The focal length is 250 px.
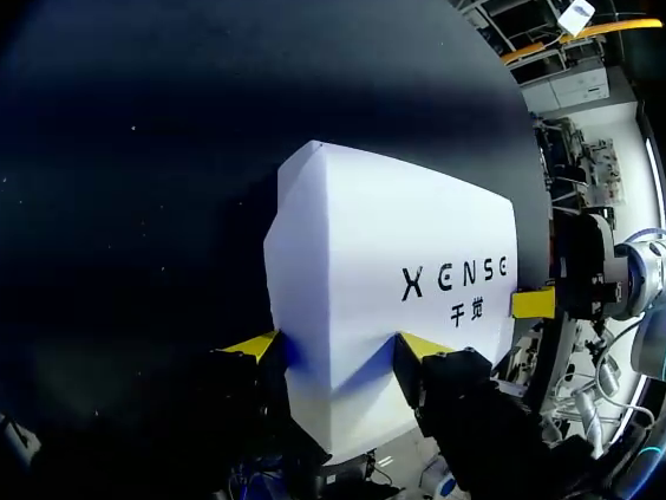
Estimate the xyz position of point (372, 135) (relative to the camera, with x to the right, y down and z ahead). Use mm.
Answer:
(26, -77, 153)

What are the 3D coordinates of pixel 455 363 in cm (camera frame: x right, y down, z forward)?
(3.9, 3.7, 6.8)

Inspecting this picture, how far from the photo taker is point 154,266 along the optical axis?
0.297 feet

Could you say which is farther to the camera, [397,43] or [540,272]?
[540,272]

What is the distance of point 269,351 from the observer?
0.088 m

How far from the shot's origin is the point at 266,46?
114 mm

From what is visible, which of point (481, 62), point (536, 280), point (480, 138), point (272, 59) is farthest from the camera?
point (536, 280)

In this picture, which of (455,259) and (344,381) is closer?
(344,381)

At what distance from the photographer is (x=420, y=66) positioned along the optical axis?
0.191m

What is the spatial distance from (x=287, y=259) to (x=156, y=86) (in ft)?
0.383

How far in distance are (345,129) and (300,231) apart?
0.082 m

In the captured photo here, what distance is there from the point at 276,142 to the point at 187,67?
0.073 meters

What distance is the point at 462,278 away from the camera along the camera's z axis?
0.444 ft

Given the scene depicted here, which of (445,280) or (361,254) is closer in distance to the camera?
(361,254)

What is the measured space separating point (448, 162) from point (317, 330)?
0.186 meters

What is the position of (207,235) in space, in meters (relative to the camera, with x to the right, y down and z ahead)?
(-0.057, -0.006, 0.104)

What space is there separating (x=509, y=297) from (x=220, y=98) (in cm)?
25.4

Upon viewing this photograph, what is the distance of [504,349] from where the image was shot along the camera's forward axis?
0.171 metres

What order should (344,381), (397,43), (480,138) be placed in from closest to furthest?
(344,381) → (397,43) → (480,138)

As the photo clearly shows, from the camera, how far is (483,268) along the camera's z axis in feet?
0.490

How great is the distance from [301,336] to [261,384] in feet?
0.114

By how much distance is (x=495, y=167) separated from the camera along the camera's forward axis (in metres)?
0.258

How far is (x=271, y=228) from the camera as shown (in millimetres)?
117
